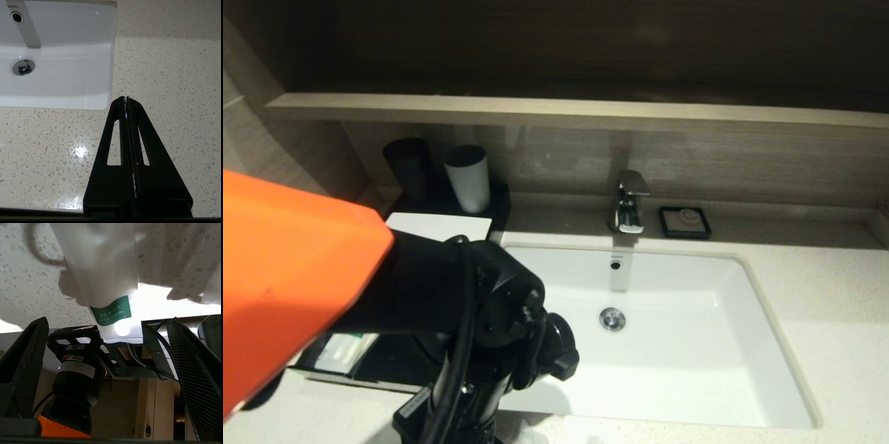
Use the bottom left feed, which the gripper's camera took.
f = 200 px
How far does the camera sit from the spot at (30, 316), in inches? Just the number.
8
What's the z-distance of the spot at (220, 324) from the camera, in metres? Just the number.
0.25
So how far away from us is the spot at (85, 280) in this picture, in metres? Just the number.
0.12
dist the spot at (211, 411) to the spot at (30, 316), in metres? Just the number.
0.17
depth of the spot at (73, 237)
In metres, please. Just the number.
0.10
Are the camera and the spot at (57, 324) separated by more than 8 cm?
Yep
